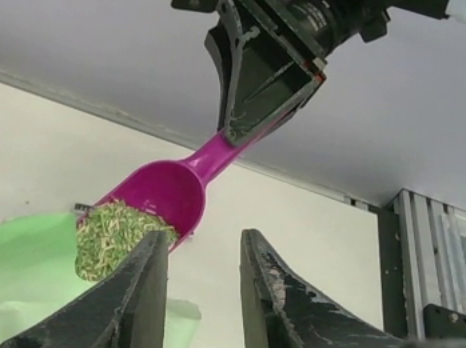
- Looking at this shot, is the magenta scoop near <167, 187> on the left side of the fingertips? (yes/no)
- Yes
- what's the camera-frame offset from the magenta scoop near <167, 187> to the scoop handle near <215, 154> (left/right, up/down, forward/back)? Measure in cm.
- 3.4 cm to the right, then 2.3 cm up, then 0.4 cm forward
